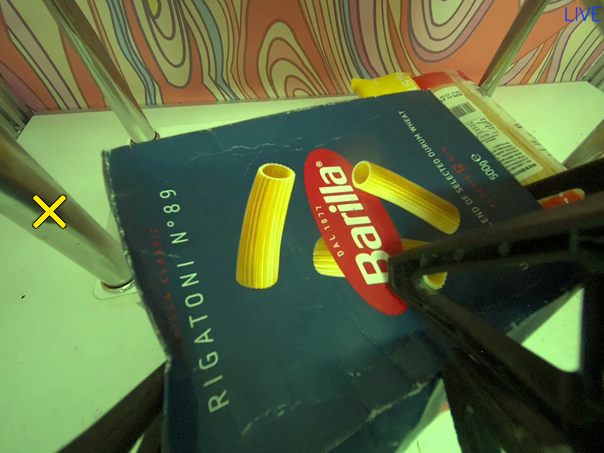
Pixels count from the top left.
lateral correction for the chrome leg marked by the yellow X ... Left
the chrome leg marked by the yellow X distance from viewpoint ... 13.7 cm
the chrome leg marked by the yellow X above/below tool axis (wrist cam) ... 3.1 cm up
